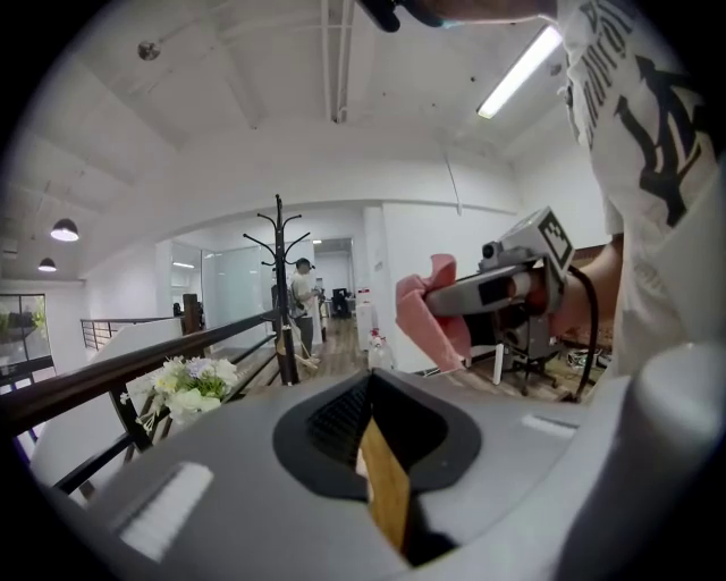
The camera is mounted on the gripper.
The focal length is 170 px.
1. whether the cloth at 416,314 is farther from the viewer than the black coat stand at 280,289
No.
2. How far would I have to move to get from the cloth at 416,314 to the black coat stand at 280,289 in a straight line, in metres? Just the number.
0.96
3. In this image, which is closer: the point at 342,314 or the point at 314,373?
point at 314,373
